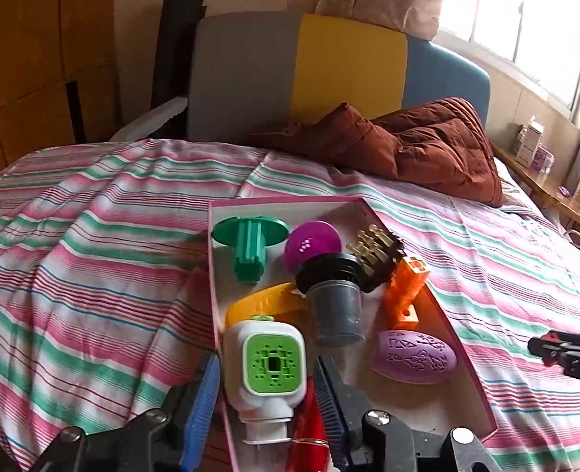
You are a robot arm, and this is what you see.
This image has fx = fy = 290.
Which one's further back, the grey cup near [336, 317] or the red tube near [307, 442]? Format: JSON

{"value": "grey cup"}

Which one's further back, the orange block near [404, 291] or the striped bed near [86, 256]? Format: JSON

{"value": "striped bed"}

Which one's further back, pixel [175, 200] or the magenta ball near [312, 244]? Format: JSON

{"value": "pixel [175, 200]"}

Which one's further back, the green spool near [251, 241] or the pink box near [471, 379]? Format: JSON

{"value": "green spool"}

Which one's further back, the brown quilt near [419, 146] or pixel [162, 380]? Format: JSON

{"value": "brown quilt near [419, 146]"}

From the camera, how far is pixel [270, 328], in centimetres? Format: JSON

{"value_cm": 17.0}

